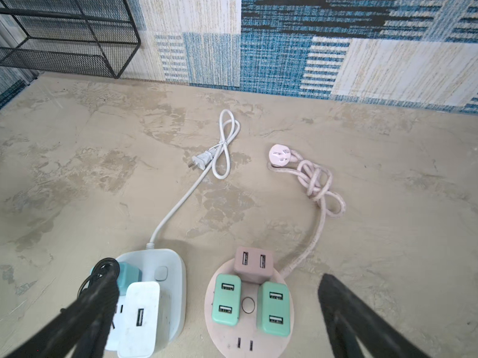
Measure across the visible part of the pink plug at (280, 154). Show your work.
Real size ≈ 3.8 cm
Endpoints: (269, 159), (290, 151)
Apparent size = √((290 - 269)² + (159 - 151)²) = 22 px
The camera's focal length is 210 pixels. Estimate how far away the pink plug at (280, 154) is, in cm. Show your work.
Depth = focal length · real size / apparent size = 210 · 3.8 / 22 = 36.3 cm
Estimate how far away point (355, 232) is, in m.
0.296
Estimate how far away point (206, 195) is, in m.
0.346
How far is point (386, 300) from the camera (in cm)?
25.1
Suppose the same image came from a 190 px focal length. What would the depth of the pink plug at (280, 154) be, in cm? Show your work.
Depth = focal length · real size / apparent size = 190 · 3.8 / 22 = 32.8 cm
